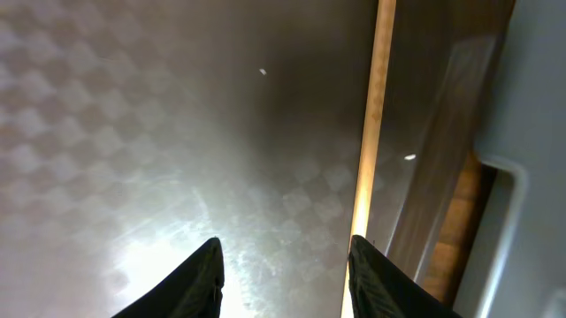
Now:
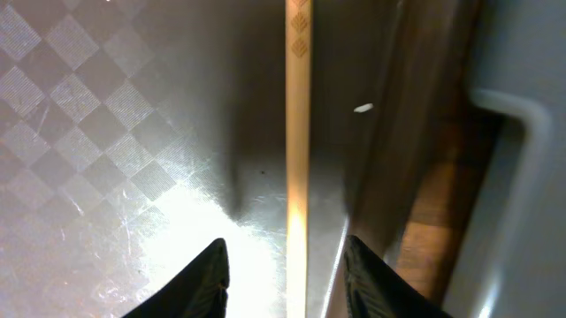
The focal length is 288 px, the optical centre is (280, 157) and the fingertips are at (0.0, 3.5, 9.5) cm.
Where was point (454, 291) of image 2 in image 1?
[462, 295]
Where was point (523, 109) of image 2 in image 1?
[512, 168]
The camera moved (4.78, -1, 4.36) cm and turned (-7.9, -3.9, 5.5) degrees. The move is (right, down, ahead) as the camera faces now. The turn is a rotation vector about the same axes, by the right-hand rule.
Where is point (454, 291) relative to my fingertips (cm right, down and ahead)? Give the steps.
Same point in image 1: (462, 295)
Lens distortion: small
Without the rotation = (462, 295) rotated by (7.9, 3.9, -5.5) degrees = (491, 236)
Shift in y = 236 - 291 = -55 px
Pixels from centre = 236 - 157 = 79 px
Depth = (focal length * move down - pixels from centre * move ahead) / shift = (288 * (-1) - 79 * 4.36) / (-55) = (-288 - 344.44) / (-55) = -632.44 / (-55) = 11.5 cm
Right of the camera = (x - centre x) * depth / focal length = (454 - 280) * 11.5 / 288 = 6.9 cm
Down from the camera = (y - centre y) * depth / focal length = (291 - 157) * 11.5 / 288 = 5.4 cm
Offset = (right, down, depth) - fingertips = (6.9, 5.4, 11.5) - (0.0, 3.5, 9.5) = (6.9, 1.9, 2.0) cm
Between the fingers? no
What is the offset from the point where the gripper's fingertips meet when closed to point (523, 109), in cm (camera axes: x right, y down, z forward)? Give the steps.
Same point in image 1: (512, 168)
Lens distortion: small, but the point shifts too little to triangulate reliably
Depth: about 7.5 cm
Right of the camera = (x - centre x) * depth / focal length = (523 - 280) * 7.5 / 288 = 6.3 cm
Down from the camera = (y - centre y) * depth / focal length = (109 - 157) * 7.5 / 288 = -1.2 cm
Offset = (right, down, depth) - fingertips = (6.3, -1.2, 7.5) - (0.0, 3.5, 9.5) = (6.3, -4.7, -2.0) cm
Between the fingers? no
